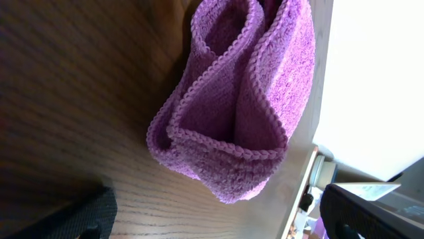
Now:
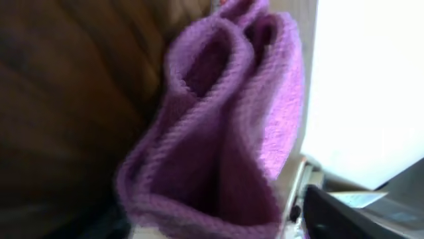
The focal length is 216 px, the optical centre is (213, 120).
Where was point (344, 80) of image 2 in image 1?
[358, 67]
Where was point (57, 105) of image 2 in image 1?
[160, 48]
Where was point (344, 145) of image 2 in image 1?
[357, 134]
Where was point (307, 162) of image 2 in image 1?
[318, 152]
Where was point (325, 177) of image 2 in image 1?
[337, 167]
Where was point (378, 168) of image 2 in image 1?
[391, 158]
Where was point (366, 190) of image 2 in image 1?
[378, 181]
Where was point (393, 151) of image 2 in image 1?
[406, 140]
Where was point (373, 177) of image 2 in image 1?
[387, 168]
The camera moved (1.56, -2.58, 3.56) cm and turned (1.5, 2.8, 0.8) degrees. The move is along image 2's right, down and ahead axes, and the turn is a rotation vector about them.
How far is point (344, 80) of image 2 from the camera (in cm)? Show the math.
Match in image 1: (358, 67)
Lens distortion: small
With the camera's turn undone = (358, 67) rotated by (-1.5, -2.8, -0.8) degrees = (342, 73)
Parallax in y = 73 - 80 = -7 px, too small to triangulate
Estimated depth ≈ 53.0 cm
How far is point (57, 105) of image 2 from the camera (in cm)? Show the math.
Match in image 1: (160, 48)
Lens distortion: small
With the camera's turn undone = (160, 48) rotated by (-1.5, -2.8, -0.8) degrees = (148, 54)
Parallax in x = 148 - 57 = 91 px
Pixels from centre = 148 - 213 = -65 px
Depth = (focal length · move right - pixels from centre · move ahead) / parallax = (216 · 1.56 - (-65) · 3.56) / 91 = (336.96 - (-231.4)) / 91 = 568.36 / 91 = 6.2 cm
